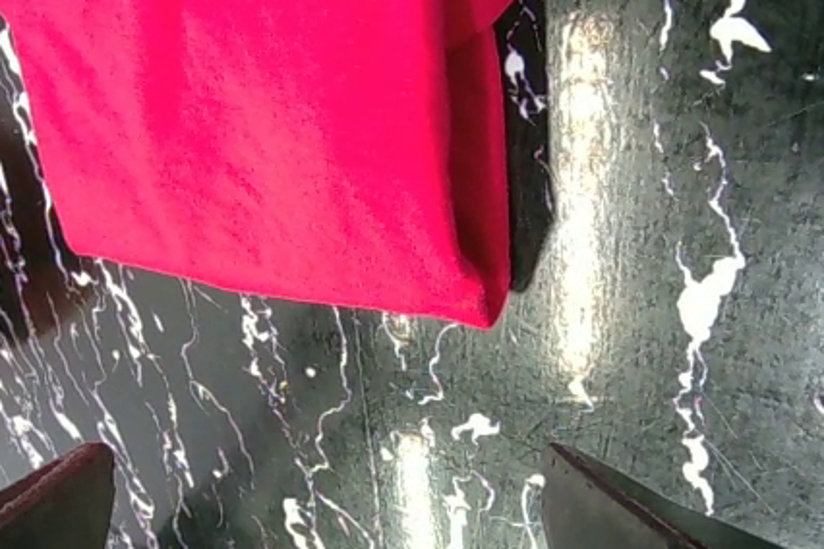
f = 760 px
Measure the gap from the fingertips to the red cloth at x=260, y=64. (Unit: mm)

130

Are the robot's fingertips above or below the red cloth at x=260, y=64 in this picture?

below

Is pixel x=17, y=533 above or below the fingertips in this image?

below

